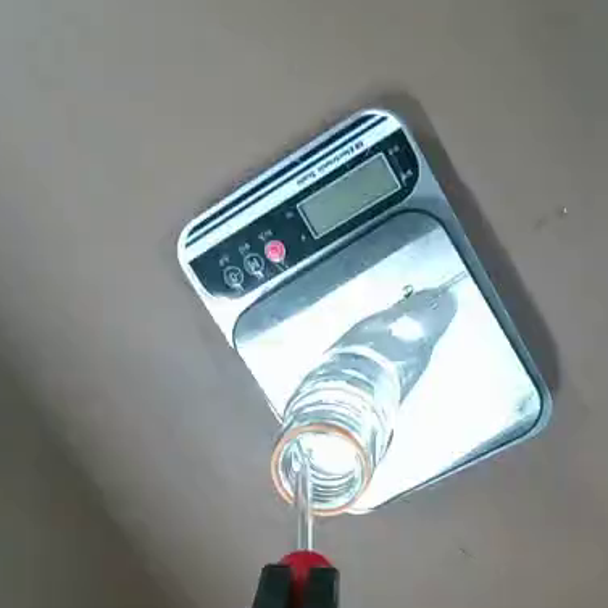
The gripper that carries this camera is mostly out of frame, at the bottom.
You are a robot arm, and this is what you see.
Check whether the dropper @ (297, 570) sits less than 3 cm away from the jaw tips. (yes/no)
Yes.
